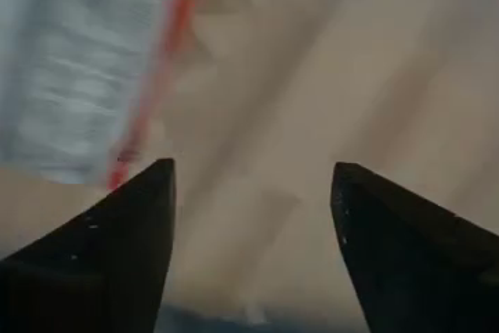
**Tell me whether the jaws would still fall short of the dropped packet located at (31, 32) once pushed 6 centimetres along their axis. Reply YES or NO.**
YES

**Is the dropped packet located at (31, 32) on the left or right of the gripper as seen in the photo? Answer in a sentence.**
To line up with the dropped packet located at (31, 32), the gripper must shift left.

